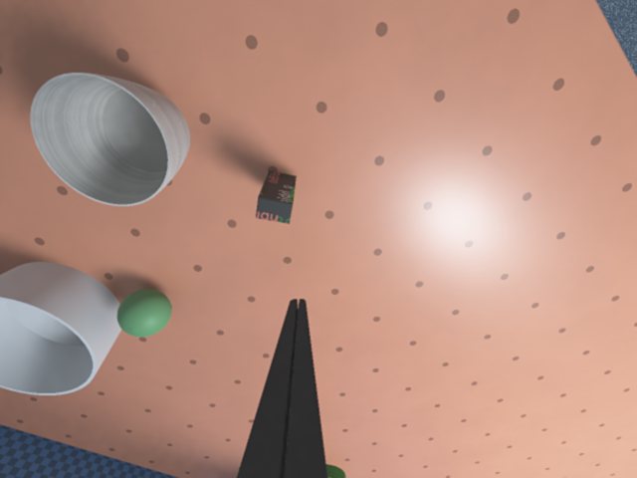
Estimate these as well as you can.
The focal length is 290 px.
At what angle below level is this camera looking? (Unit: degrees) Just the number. 61
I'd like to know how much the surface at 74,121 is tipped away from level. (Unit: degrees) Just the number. 82
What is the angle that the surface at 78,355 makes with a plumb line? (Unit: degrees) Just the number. 6
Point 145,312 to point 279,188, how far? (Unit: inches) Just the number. 6.4
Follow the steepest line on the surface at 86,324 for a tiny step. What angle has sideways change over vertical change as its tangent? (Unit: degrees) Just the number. 5
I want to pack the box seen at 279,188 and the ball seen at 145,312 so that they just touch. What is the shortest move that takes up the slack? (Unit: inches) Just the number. 5.5
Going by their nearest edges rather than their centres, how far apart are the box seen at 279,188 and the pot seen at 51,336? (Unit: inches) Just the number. 7.2
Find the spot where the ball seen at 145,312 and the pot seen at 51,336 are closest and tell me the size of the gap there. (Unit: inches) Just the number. 0.6
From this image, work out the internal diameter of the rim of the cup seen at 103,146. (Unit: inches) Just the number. 2.7
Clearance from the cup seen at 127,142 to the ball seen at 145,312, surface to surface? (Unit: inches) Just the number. 4.0
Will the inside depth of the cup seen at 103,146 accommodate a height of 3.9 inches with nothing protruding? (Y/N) N
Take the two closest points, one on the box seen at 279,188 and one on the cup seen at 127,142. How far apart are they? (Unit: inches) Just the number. 2.1
